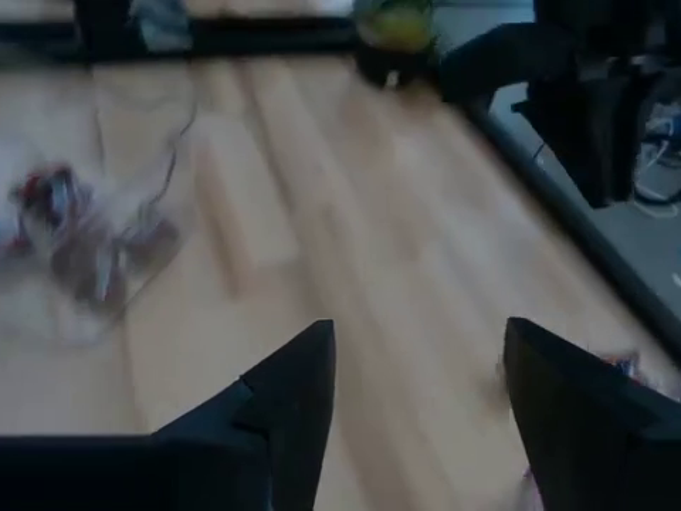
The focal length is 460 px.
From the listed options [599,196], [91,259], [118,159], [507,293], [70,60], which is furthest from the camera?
[70,60]

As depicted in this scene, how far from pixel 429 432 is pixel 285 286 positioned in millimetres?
149

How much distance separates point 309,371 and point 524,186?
450 millimetres

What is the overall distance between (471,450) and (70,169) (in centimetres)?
39.3

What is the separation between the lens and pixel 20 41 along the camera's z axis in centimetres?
49.3

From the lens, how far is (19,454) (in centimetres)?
3.8

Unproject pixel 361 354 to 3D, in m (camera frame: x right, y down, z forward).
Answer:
(0.015, 0.071, 0.329)

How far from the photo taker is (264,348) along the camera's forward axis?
32.3 centimetres

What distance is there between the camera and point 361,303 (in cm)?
35.7

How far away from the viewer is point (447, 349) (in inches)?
13.36

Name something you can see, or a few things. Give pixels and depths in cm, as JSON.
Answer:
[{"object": "brown-candy tray", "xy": [65, 242], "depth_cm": 35.9}]

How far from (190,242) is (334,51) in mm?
354

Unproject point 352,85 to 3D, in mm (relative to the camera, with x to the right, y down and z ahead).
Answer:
(15, -203, 554)

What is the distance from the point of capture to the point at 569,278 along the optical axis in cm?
40.1

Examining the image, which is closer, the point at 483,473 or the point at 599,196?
the point at 599,196

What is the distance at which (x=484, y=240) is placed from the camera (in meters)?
0.417

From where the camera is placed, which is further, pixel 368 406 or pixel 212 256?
pixel 212 256

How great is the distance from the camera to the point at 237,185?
423 millimetres
